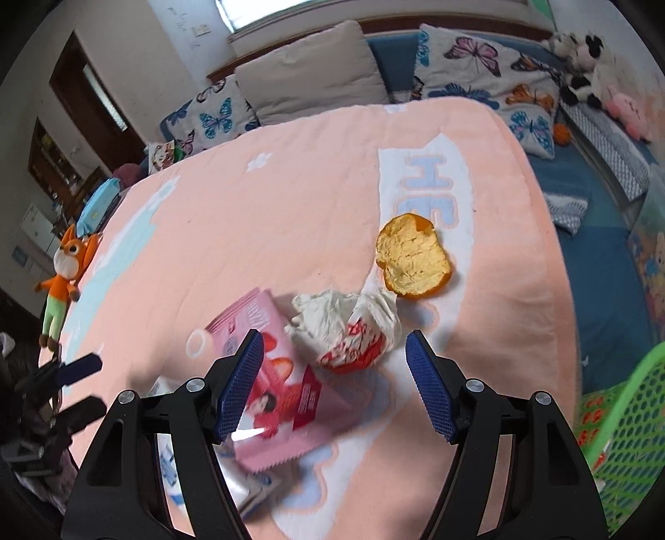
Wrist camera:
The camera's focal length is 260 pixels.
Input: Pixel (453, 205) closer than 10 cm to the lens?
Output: No.
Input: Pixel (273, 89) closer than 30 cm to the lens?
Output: No.
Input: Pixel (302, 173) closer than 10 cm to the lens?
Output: No.
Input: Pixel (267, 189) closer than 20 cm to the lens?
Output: No.
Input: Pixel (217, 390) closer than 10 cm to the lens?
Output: Yes.
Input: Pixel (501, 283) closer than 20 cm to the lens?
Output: Yes.
